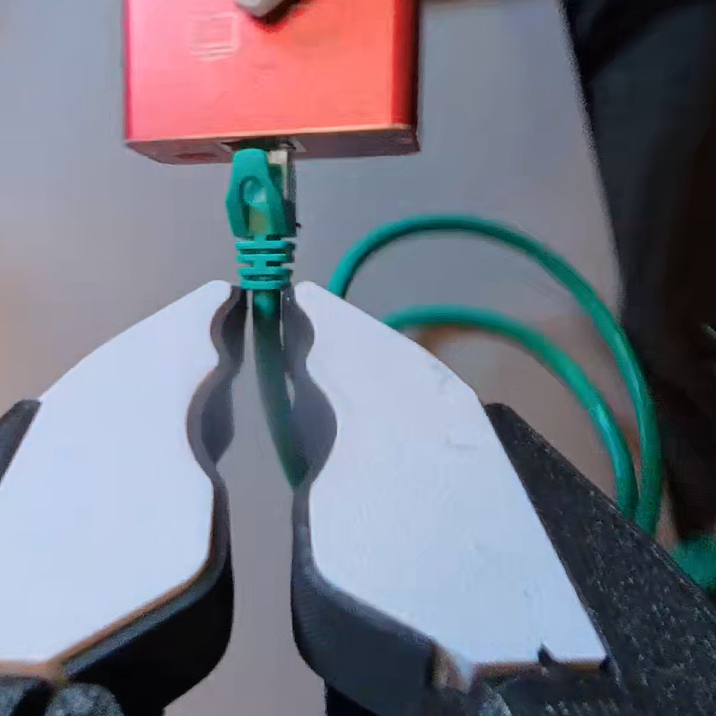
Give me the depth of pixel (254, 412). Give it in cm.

About 24.0cm

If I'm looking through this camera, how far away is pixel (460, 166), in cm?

About 27.6cm

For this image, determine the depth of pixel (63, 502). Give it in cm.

About 7.6cm

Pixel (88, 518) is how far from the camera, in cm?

About 7.4cm

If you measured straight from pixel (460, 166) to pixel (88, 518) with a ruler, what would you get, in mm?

About 232mm

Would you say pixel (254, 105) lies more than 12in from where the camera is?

No

